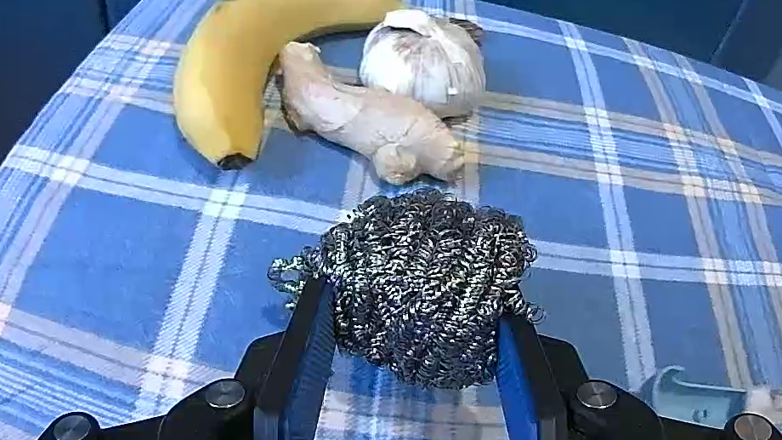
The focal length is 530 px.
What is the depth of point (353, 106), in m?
0.197
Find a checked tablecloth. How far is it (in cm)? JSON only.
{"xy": [684, 215], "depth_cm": 21.6}
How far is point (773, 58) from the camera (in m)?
0.810
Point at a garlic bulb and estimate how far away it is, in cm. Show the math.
Pixel: (425, 66)
Edge pixels: (369, 32), (485, 83)
Apparent span = √((485 - 369)² + (83 - 32)²) = 127 px
Physical span ≈ 5.4 cm
Distance = focal length × physical span / apparent span = 530 × 5.4 / 127 = 22.5 cm
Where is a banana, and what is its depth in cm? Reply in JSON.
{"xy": [251, 37], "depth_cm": 20.2}
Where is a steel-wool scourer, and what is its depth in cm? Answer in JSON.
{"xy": [429, 283], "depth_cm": 10.9}
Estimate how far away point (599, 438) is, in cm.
6.9
